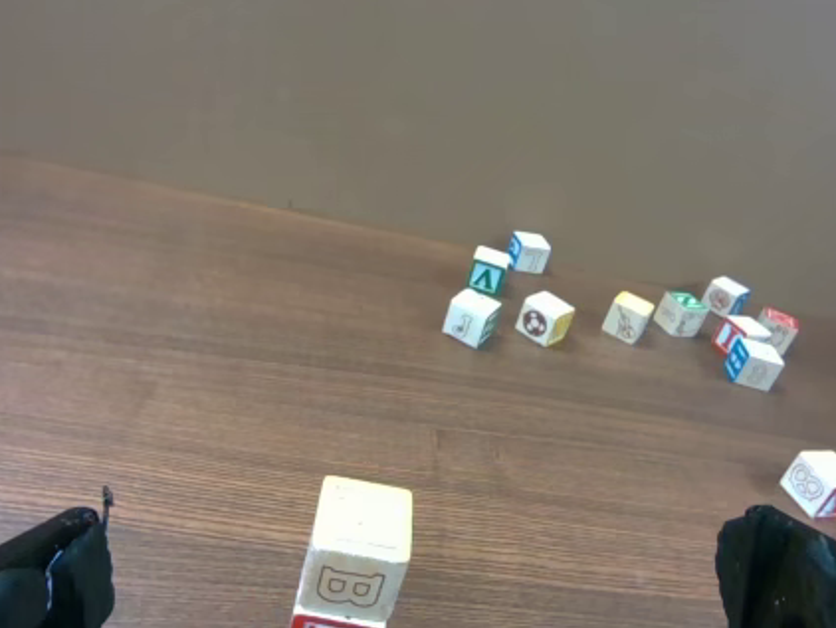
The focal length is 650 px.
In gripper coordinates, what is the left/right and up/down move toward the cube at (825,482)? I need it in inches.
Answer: right: 10 in, down: 8 in
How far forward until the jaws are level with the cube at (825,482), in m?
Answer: 0.24 m
